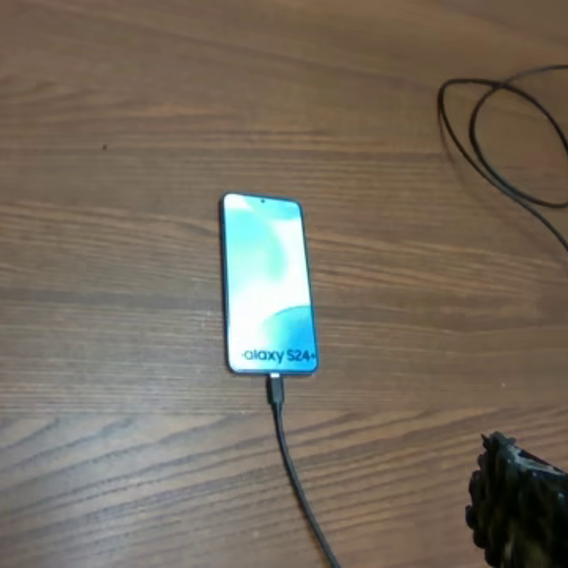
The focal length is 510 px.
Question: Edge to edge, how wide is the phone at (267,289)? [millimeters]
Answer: 73

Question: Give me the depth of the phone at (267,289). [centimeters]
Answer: 42.0

